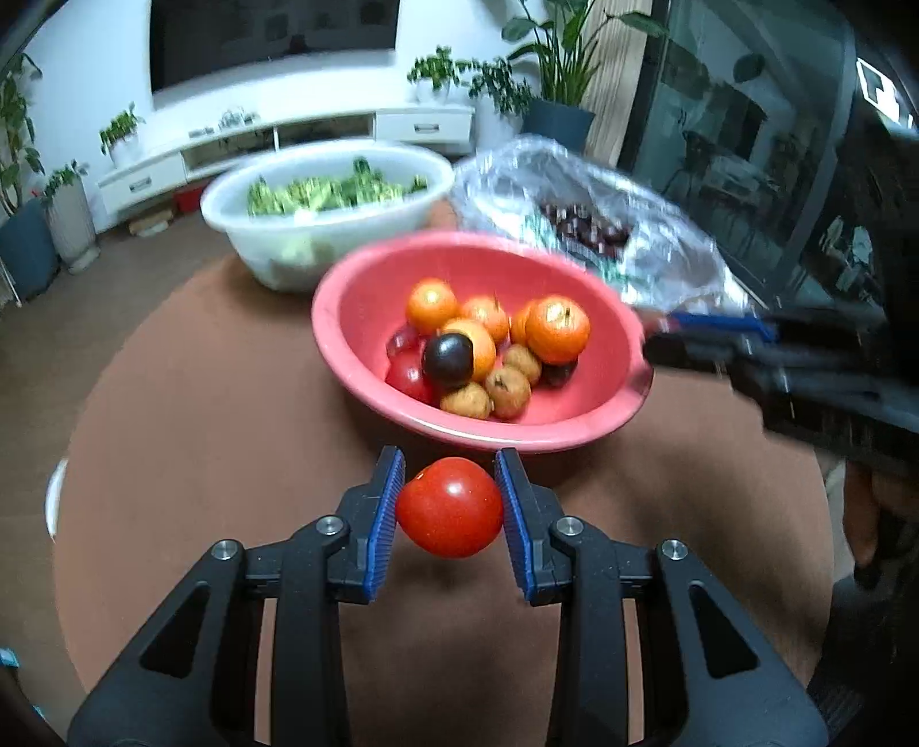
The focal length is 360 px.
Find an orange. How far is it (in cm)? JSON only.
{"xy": [556, 325], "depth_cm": 20.3}
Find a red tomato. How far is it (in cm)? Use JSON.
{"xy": [451, 509], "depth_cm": 10.0}
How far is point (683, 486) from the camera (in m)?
0.20
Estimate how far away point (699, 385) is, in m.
0.28
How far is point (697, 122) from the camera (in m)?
1.67
